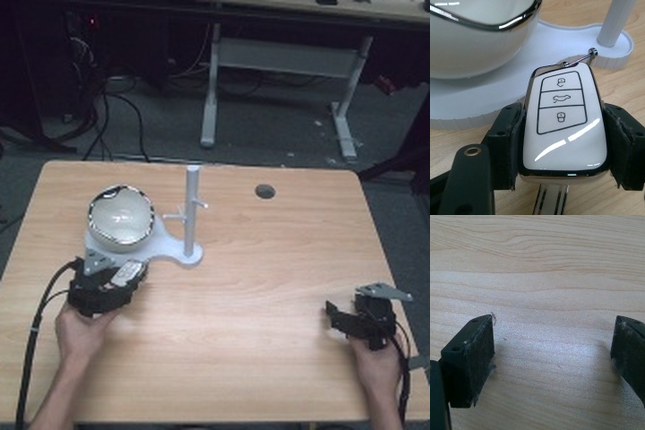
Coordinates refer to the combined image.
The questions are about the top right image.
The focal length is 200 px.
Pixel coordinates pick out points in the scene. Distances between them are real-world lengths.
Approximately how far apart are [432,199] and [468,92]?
10.7 centimetres

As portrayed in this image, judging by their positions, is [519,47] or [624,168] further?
[519,47]

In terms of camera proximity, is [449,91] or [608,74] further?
[608,74]

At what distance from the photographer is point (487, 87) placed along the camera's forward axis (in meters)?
0.163

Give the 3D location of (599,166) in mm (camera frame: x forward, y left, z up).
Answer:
(76, -25, -23)

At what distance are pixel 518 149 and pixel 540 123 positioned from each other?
1.5 cm

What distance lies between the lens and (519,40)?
0.134 meters

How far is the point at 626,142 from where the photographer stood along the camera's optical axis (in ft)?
0.233

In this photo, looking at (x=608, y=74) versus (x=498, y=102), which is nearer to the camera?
(x=498, y=102)

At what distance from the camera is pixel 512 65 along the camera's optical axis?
0.588ft

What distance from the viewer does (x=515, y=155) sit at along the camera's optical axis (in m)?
0.081

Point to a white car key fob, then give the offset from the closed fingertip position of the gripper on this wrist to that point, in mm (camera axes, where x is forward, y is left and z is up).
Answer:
(562, 121), offset (-25, 1, 1)

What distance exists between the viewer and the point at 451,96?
0.156m

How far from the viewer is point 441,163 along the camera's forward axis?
0.459ft

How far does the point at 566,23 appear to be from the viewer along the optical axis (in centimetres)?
24.1

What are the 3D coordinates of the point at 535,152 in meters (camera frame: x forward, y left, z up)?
(0.081, 0.001, -0.019)

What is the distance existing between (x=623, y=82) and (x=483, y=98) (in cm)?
13.6
